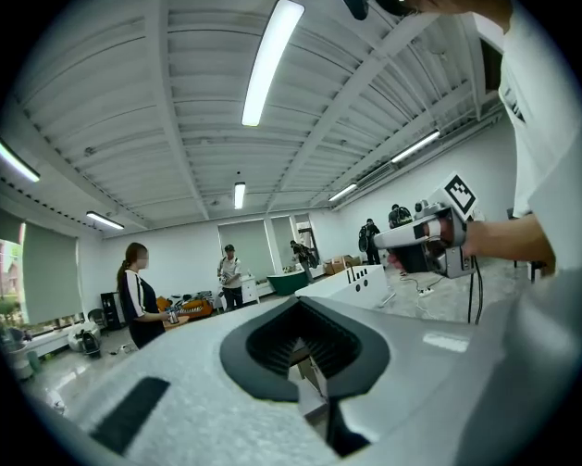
The point at (353, 169) vs the point at (388, 135): how much deeper into the scene is the first?
1.10 m
Estimate the distance that separates the point at (331, 281) and the point at (353, 169).
2.83 m
Which would the camera see as farther away: the point at (383, 192) or the point at (294, 140)?
the point at (383, 192)
